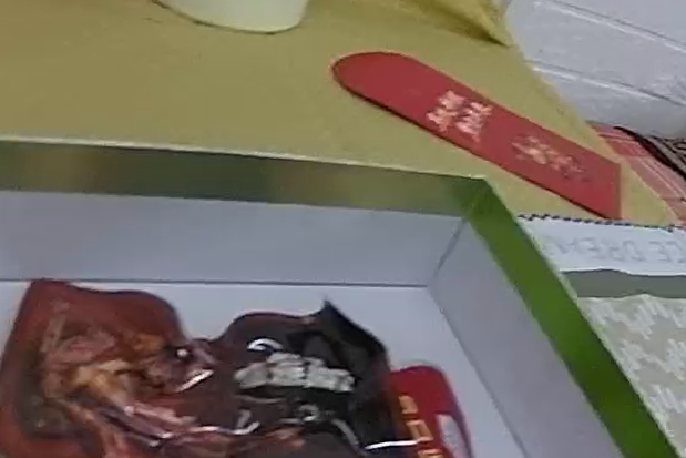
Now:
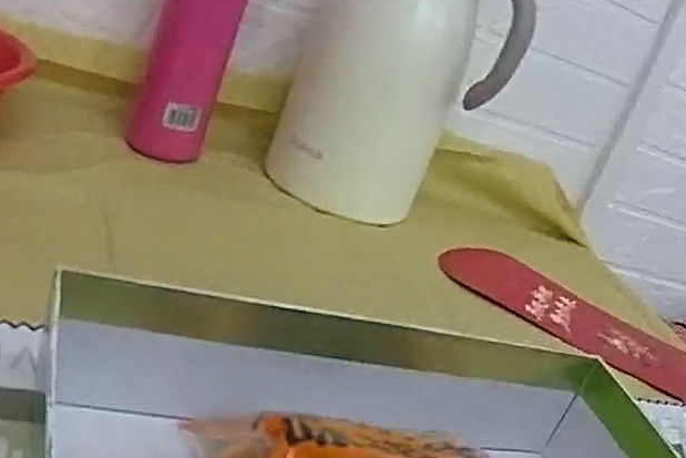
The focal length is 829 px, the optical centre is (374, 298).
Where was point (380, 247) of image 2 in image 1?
[265, 59]
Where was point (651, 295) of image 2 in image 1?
[586, 98]
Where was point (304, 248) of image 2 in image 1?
[175, 66]
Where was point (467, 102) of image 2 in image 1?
out of view
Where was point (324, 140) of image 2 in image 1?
out of view
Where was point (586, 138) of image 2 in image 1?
out of view
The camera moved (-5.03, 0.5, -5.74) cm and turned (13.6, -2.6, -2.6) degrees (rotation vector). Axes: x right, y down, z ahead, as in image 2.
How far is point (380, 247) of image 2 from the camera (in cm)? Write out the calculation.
In image 1: (265, 59)
Lens distortion: too large to triangulate
Depth ≈ 64.6 cm
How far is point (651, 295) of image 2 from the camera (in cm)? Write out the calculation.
In image 1: (586, 98)
Lens distortion: too large to triangulate
Depth ≈ 102.6 cm
